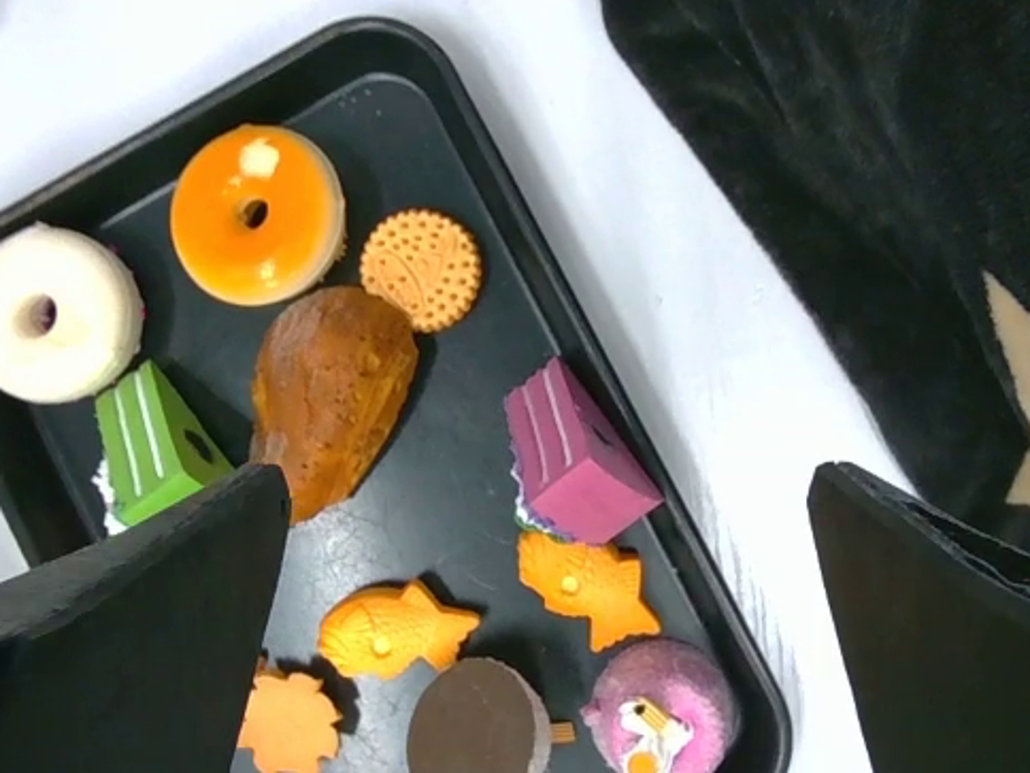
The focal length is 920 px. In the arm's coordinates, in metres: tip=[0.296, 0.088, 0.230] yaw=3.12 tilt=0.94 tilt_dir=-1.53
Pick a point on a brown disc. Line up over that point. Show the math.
Brown disc: at (482, 735)
Going straight down, the gripper lands at: (591, 451)
Gap right in the image ≈ -0.042 m
Gap up in the image ≈ -0.105 m
Image right, in the arm's axes = (cos(yaw), sin(yaw)) = (cos(3.12), sin(3.12)) = (-1.000, 0.022)
Image up, in the arm's axes = (-sin(yaw), cos(yaw)) = (-0.022, -1.000)
Move = gap right · image right + gap up · image up = -0.042 · (-1.000, 0.022) + (-0.105) · (-0.022, -1.000) = (0.044, 0.104) m
Goal = tip + move = (0.296, 0.088) + (0.044, 0.104) = (0.340, 0.192) m
Distance to move = √(0.044² + 0.104²) = 0.113 m
Lined up before the move (within 0.02 m)? 0.113 ≥ 0.02, so no
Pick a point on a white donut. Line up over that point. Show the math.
White donut: at (50, 309)
Going straight down, the gripper lands at: (591, 451)
Gap right in the image ≈ -0.224 m
Gap up in the image ≈ 0.055 m
Image right, in the arm's axes = (cos(yaw), sin(yaw)) = (cos(3.12), sin(3.12)) = (-1.000, 0.022)
Image up, in the arm's axes = (-sin(yaw), cos(yaw)) = (-0.022, -1.000)
Move = gap right · image right + gap up · image up = -0.224 · (-1.000, 0.022) + 0.055 · (-0.022, -1.000) = (0.223, -0.060) m
Goal = tip + move = (0.296, 0.088) + (0.223, -0.060) = (0.519, 0.028) m
Distance to move = √(0.223² + (-0.060)²) = 0.231 m
Lined up before the move (within 0.02 m)? 0.231 ≥ 0.02, so no
